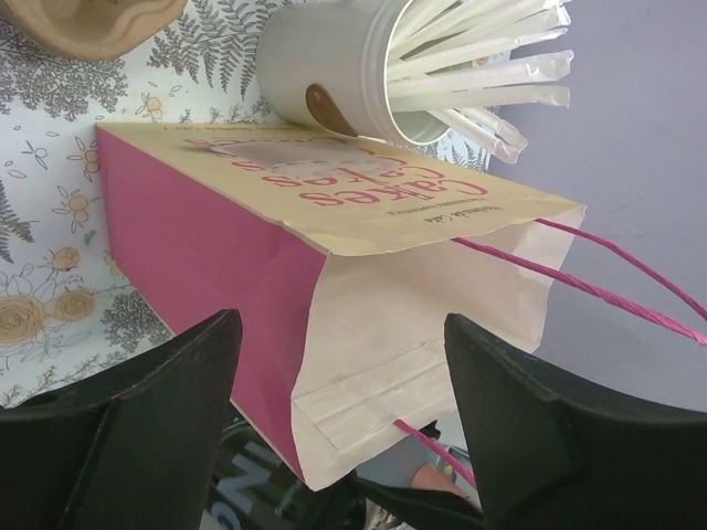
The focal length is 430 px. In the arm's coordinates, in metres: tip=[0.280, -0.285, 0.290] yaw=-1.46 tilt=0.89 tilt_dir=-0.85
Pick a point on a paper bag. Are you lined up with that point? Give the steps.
Paper bag: at (204, 209)
Going straight down, the gripper lands at: (239, 268)
Error right in the image ≈ 0.001 m
Error up in the image ≈ 0.021 m
Image right, in the arm's axes = (cos(yaw), sin(yaw)) = (cos(-1.46), sin(-1.46)) = (0.111, -0.994)
Image up, in the arm's axes = (-sin(yaw), cos(yaw)) = (0.994, 0.111)
Move = error right · image right + error up · image up = 0.001 · (0.111, -0.994) + 0.021 · (0.994, 0.111) = (0.021, 0.001) m
Goal = tip + move = (0.280, -0.285) + (0.021, 0.001) = (0.301, -0.284) m
Distance to move = √(0.021² + 0.001²) = 0.021 m
Lined up (within 0.02 m)? 0.021 ≥ 0.02, so no
